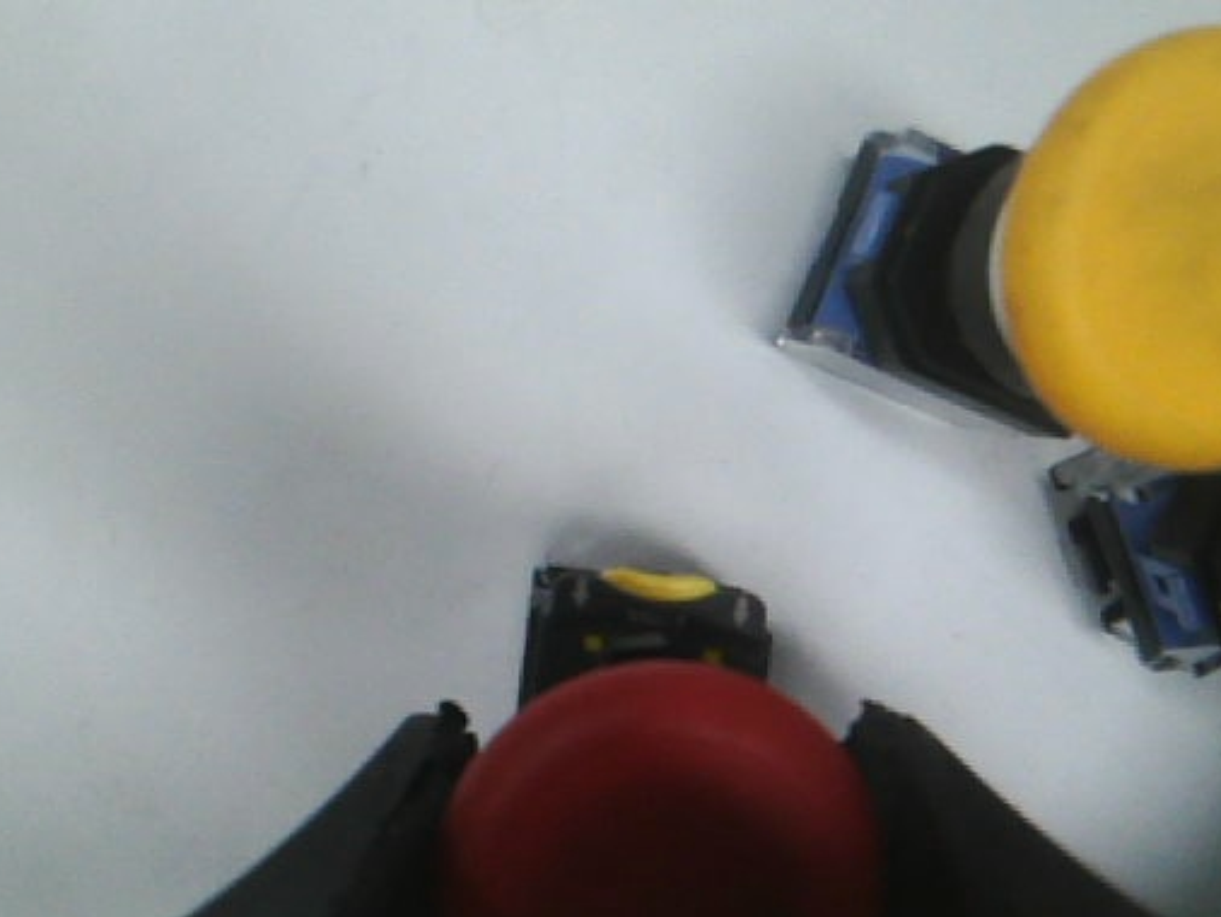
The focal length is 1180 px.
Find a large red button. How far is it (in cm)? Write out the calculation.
Position in the image: (664, 838)
Edges: (445, 886), (879, 886)
Apparent size = 879 - 445 = 434 px
True size ≈ 3.8 cm
Distance from the camera = focal length * true size / apparent size = 1180 * 3.8 / 434 = 10.3 cm
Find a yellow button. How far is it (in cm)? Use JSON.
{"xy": [1212, 235], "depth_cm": 10.3}
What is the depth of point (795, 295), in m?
0.174
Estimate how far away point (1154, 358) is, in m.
0.104
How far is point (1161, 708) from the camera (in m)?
0.194
